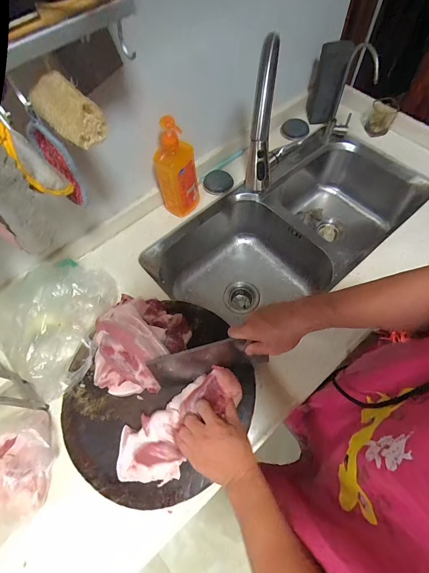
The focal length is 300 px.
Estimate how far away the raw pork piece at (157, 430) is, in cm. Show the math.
Endpoints: (117, 476), (242, 392)
Physical span ≈ 25.7 cm
Span in the image = √((242 - 117)² + (476 - 392)²) = 151 px
Depth = focal length · physical span / span in the image = 300 · 25.7 / 151 = 51.1 cm
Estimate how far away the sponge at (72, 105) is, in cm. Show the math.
Endpoints: (36, 83), (102, 142)
Physical span ≈ 11.3 cm
Span in the image = √((102 - 36)² + (142 - 83)²) = 89 px
Depth = focal length · physical span / span in the image = 300 · 11.3 / 89 = 38.1 cm
